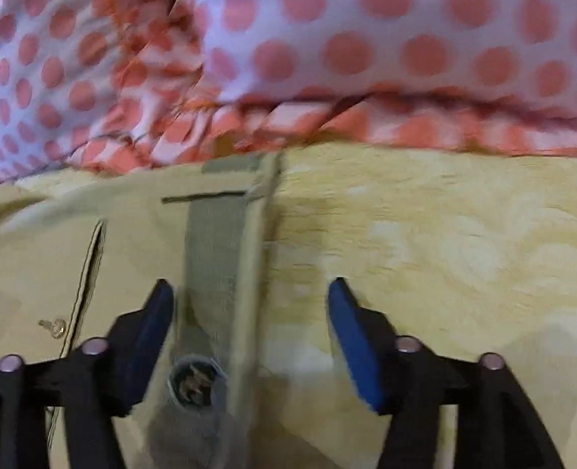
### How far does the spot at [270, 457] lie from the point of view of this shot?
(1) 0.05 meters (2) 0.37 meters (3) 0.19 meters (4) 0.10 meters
(4) 0.10 meters

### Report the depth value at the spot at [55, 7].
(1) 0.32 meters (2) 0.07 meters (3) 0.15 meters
(3) 0.15 meters

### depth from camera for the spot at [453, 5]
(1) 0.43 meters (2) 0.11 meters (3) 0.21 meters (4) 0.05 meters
(2) 0.11 meters

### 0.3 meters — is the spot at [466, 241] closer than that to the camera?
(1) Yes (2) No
(1) Yes

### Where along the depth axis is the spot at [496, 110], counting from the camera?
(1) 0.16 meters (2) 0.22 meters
(1) 0.16 meters

